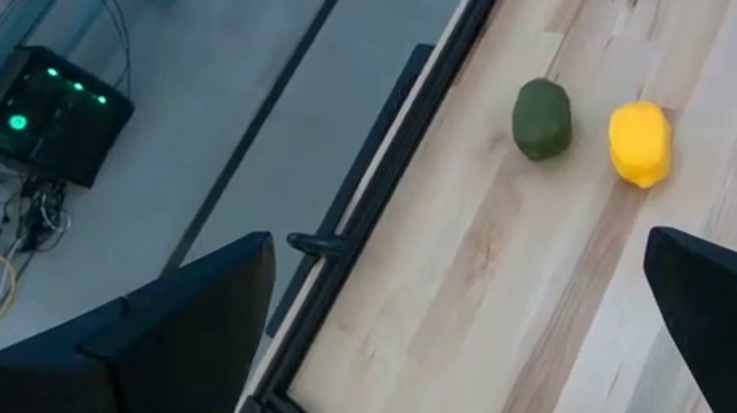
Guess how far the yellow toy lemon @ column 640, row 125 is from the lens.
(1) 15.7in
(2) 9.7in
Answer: 1
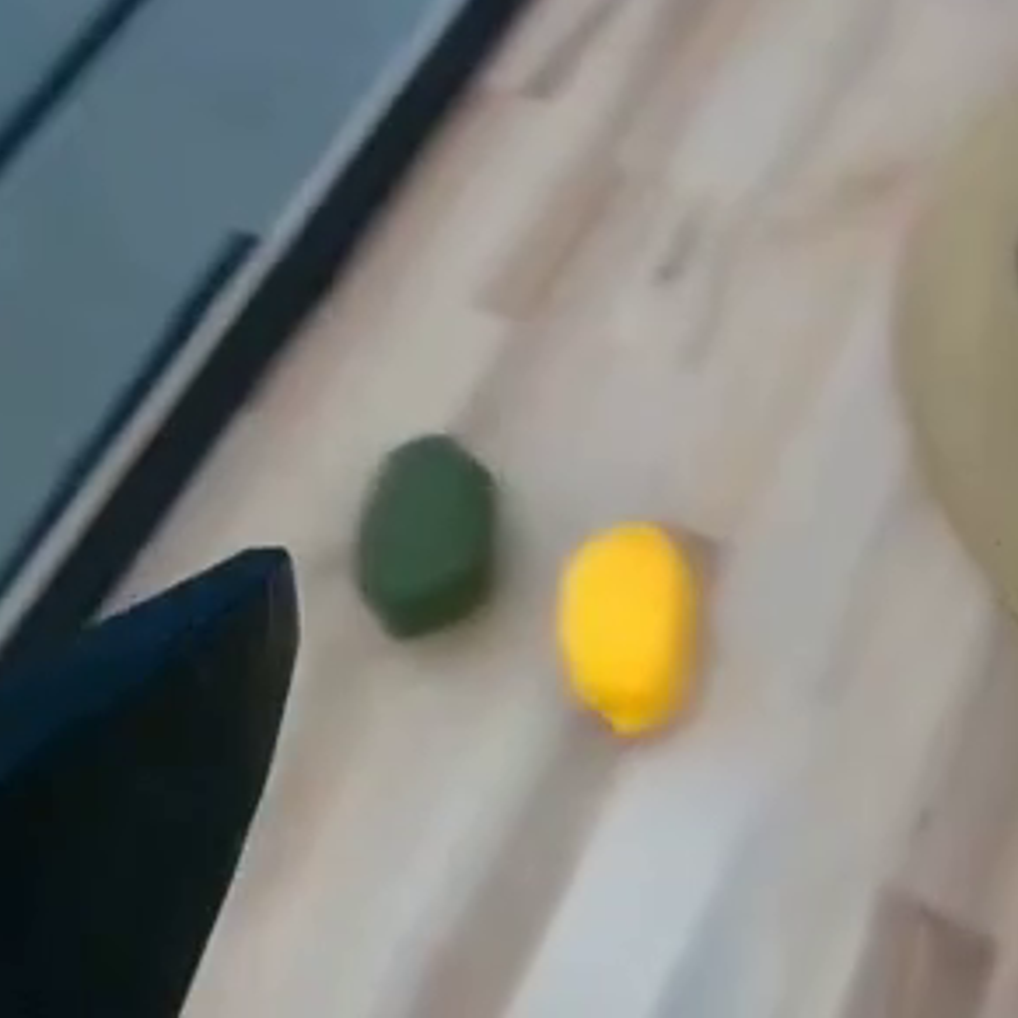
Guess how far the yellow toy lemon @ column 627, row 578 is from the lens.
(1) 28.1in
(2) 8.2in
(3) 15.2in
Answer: 3
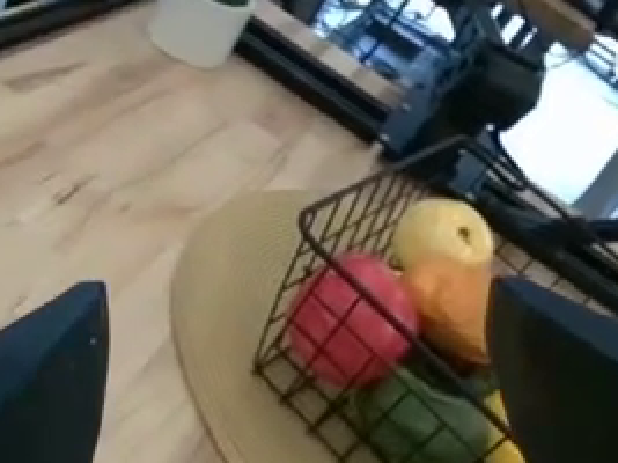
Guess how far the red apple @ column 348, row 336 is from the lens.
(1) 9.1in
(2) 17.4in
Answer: 2
